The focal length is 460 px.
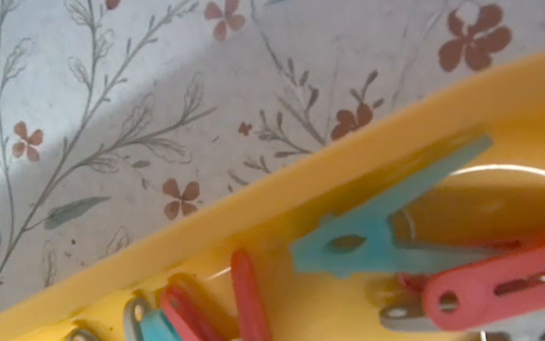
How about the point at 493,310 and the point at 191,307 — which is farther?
the point at 191,307

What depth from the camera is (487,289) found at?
0.349 feet

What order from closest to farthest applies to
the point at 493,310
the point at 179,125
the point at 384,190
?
the point at 493,310, the point at 384,190, the point at 179,125

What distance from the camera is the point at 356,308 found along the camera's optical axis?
135mm

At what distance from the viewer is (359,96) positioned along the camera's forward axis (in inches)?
5.31

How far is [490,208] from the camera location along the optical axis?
0.413 ft

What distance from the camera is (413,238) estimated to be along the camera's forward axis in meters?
0.128

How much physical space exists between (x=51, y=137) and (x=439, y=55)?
0.128 meters

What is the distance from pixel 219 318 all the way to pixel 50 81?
0.097m

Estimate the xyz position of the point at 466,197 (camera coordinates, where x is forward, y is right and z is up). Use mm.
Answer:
(127, 50, -7)

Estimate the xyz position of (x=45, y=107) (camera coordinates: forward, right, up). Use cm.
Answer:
(15.7, -8.2, 2.1)

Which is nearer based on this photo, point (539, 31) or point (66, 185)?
point (539, 31)

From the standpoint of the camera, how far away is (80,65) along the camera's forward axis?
153 millimetres

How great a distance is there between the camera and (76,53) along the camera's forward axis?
0.153 metres

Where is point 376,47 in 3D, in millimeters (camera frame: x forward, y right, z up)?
(133, 28, 32)

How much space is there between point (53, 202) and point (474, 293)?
138 millimetres

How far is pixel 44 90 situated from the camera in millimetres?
157

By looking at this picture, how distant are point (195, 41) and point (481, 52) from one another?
81 millimetres

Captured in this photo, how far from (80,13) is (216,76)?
0.053m

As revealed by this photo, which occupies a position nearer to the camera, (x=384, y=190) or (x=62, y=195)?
(x=384, y=190)

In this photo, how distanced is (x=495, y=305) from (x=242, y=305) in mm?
67

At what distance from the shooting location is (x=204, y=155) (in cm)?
14.6

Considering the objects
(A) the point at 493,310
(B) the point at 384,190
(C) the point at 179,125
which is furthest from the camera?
(C) the point at 179,125
